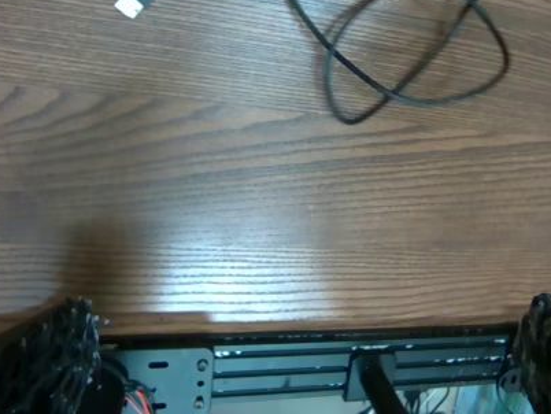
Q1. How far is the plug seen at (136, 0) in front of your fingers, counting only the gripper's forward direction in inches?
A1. 10.7 inches

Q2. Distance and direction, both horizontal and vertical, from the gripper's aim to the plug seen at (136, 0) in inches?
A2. 5.0 inches to the left / 1.6 inches up

